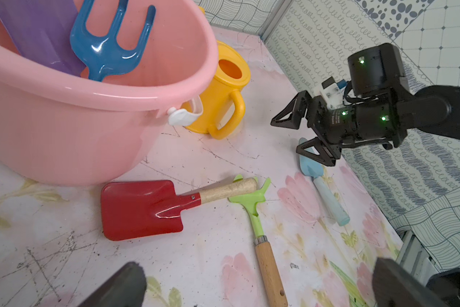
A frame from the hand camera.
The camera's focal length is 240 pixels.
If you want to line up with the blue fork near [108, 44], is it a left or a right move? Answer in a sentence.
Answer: I'm going with left.
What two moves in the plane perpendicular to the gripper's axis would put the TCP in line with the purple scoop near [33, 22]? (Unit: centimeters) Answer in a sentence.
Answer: Go 22.6 cm to the left and 7.3 cm up.
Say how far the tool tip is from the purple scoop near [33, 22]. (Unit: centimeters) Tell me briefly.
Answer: Around 31.3 cm, I'd say.
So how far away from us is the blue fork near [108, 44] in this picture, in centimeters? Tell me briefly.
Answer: Roughly 28.0 cm from the viewpoint.
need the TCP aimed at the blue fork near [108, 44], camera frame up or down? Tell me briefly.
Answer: Up in the wrist-cam view.
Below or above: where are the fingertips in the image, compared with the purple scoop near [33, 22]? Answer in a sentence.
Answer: The fingertips appear below the purple scoop near [33, 22] in the image.
